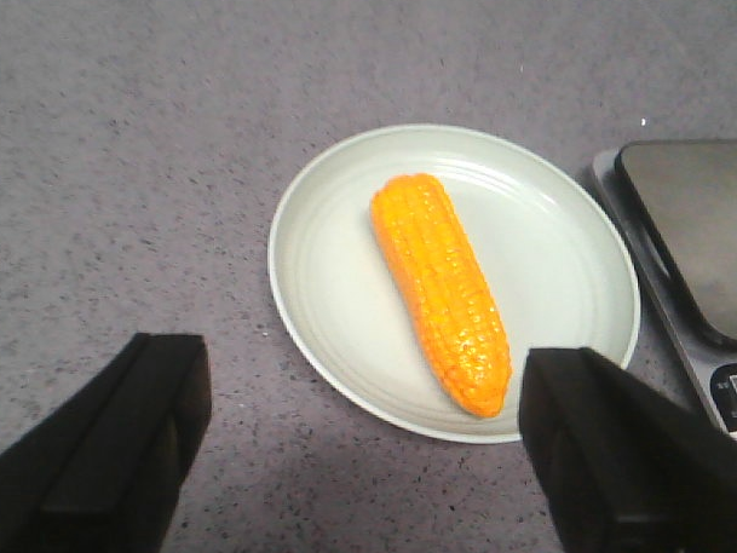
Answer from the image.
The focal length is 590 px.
### Verify: the surface at <362, 13> has smaller depth from the camera than the surface at <547, 392>.
no

### How far from the camera would you say the surface at <712, 59> is?
about 49.6 cm

### is the camera less than 22 cm away from the surface at <462, 50>
no

### Estimate the camera's range to the surface at <17, 124>.
about 35.8 cm

### Measure how far the surface at <284, 483> and the surface at <17, 124> are from each other.
about 26.9 cm

